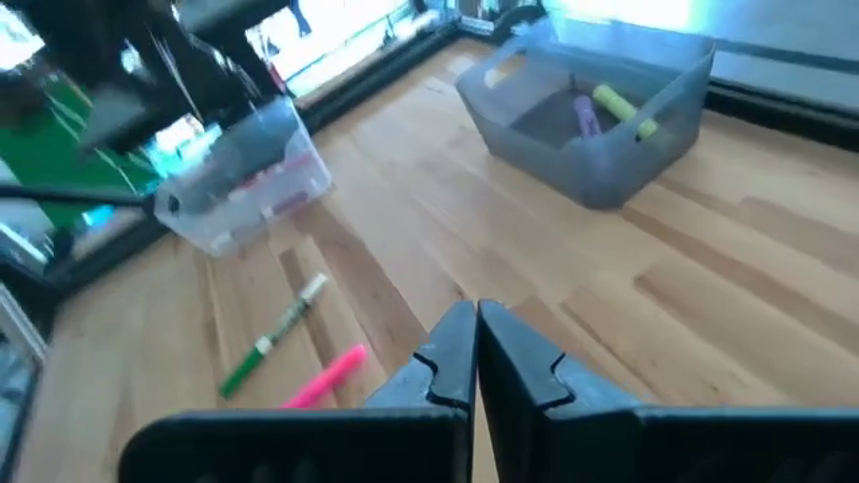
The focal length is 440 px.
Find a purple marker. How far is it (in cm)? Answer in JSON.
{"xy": [588, 125], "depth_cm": 40.7}
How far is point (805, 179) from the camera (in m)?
0.309
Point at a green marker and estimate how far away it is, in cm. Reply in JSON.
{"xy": [299, 307], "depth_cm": 41.8}
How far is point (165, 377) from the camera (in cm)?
42.9
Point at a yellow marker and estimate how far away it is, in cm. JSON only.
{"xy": [619, 106], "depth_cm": 40.8}
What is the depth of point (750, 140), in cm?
35.0
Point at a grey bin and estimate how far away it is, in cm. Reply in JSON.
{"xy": [571, 55], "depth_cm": 47.1}
